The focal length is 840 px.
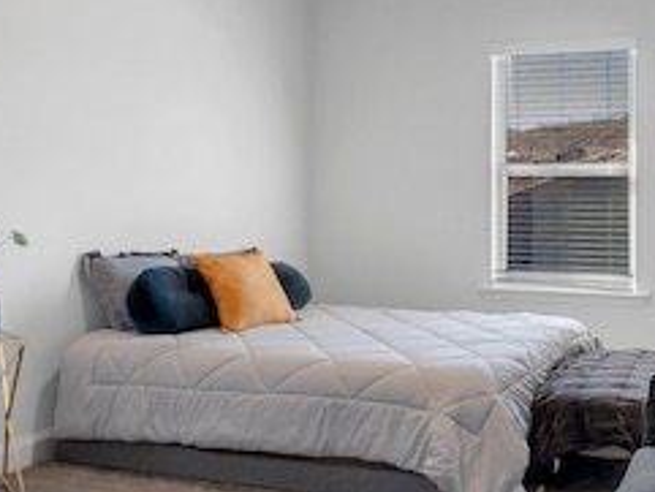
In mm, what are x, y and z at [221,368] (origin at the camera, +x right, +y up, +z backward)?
(-373, -461, -3430)

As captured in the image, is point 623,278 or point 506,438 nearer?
point 506,438

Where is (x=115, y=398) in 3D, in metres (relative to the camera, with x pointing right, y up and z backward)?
(-0.79, -0.59, -3.65)

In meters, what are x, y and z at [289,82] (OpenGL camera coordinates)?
(-0.20, 0.99, -5.23)

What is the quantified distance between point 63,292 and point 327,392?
4.57 feet

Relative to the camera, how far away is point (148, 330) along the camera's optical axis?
388cm

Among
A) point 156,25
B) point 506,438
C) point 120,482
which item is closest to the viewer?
point 506,438

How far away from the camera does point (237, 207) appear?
4.87m

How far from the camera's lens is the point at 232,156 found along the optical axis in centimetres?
481

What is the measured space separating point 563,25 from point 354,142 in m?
1.49

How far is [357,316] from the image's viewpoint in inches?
169

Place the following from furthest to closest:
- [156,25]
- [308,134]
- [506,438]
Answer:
[308,134], [156,25], [506,438]

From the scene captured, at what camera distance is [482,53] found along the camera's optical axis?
4833mm

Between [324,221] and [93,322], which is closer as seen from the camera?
[93,322]

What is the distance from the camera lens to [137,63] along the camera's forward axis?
4218 mm

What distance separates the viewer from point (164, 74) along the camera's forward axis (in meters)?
4.36

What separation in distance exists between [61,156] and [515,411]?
7.23 feet

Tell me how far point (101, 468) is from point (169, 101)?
1.74 meters

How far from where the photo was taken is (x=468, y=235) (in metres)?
4.94

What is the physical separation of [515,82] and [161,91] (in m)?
1.94

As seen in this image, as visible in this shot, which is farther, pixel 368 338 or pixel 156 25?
pixel 156 25

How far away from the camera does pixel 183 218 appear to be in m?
4.51

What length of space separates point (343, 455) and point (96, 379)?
1.16 metres
